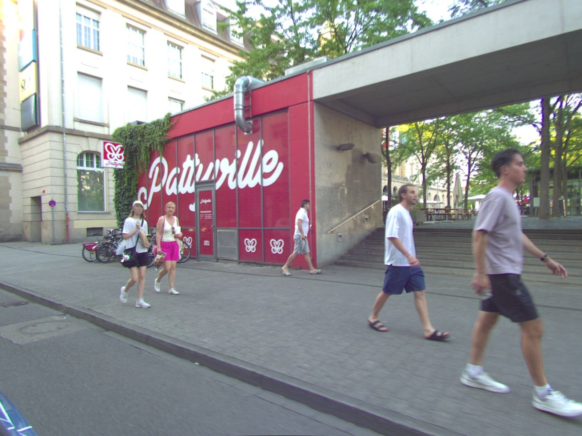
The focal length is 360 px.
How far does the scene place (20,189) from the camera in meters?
25.7

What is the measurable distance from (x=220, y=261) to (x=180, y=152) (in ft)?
13.6

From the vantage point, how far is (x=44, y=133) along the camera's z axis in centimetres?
2246

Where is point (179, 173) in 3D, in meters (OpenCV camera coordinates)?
(-3.96, -1.52, 12.75)

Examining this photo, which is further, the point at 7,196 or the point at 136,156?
the point at 7,196

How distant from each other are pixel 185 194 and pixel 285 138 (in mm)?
4704

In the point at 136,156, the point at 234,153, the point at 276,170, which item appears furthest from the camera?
the point at 136,156

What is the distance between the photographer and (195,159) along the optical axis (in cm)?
1217

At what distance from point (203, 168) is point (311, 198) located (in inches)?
177

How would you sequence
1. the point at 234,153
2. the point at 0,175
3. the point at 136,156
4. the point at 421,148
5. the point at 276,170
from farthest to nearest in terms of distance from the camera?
the point at 421,148 → the point at 0,175 → the point at 136,156 → the point at 234,153 → the point at 276,170

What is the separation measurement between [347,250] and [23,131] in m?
25.5

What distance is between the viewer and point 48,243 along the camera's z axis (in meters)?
22.5

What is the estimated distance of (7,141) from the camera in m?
25.3

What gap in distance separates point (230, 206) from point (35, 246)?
18145 millimetres

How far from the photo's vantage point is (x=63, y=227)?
22859 millimetres

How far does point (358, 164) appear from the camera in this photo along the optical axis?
1091 centimetres

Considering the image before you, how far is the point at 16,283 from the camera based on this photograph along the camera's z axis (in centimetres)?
872

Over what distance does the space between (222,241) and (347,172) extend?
4.44 metres

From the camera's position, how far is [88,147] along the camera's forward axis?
24.2 m

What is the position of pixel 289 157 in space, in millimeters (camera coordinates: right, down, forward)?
(-31, -1540, 9548)

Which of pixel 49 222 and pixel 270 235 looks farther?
pixel 49 222

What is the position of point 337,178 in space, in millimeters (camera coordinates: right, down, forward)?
(1258, -1032, 9903)

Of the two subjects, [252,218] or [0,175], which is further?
[0,175]
